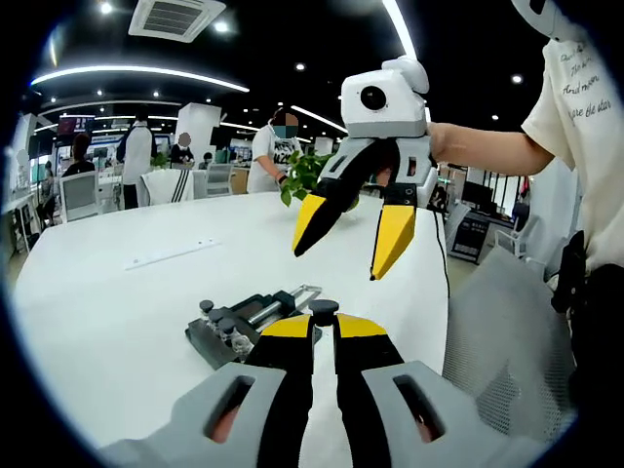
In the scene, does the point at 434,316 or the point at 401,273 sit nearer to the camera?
the point at 434,316

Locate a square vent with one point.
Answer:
(176, 18)

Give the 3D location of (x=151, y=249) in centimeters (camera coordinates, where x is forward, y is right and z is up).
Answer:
(40.4, -43.9, -6.0)

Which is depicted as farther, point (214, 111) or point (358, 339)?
point (214, 111)

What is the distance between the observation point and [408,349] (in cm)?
25.1

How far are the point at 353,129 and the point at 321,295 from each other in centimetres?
29.6

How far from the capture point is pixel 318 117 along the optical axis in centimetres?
464.6

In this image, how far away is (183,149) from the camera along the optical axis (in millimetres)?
2607

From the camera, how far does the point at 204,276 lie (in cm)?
36.5

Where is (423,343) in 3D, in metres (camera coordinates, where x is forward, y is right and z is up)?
(0.261, 0.167, -0.189)

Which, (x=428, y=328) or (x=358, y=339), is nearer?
(x=358, y=339)

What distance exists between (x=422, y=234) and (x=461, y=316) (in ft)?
2.04

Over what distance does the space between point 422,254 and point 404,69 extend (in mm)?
612

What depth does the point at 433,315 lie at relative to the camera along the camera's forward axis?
0.33 meters

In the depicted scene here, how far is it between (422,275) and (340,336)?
1.619ft

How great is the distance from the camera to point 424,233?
2.872ft

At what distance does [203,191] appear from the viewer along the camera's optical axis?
1.25 metres

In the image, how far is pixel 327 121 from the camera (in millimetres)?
4728
